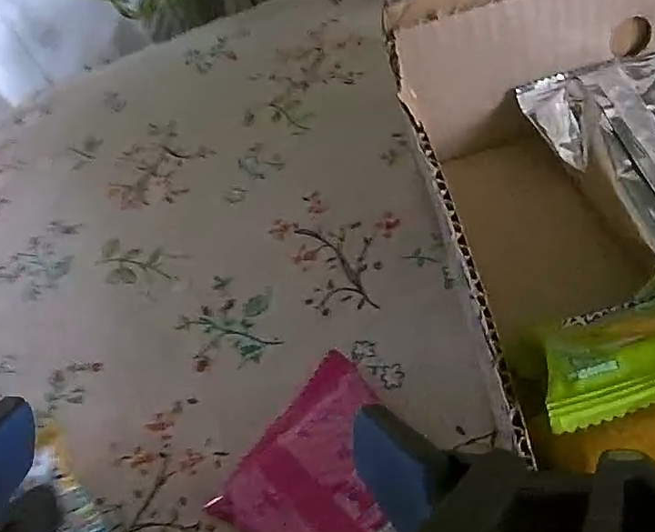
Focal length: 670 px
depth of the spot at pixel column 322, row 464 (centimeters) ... 20.8
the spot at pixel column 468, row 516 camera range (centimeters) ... 7.8
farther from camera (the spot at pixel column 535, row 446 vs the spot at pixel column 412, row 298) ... spot at pixel column 412, row 298
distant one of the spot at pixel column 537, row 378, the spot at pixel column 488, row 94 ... spot at pixel column 488, row 94
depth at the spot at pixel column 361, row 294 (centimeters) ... 25.4
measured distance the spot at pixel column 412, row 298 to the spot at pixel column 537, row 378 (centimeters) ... 8.7
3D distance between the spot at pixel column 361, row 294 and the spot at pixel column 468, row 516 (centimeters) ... 17.7
